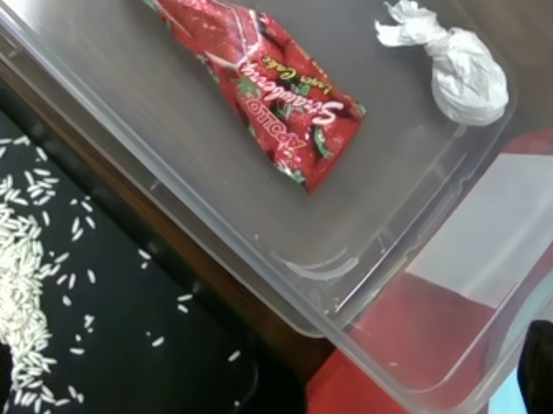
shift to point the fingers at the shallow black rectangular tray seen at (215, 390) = left by 2.3 cm, down by 13.8 cm
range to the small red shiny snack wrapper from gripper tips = 17.4 cm
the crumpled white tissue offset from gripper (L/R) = right by 9.5 cm
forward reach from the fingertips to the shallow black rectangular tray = 10.9 cm
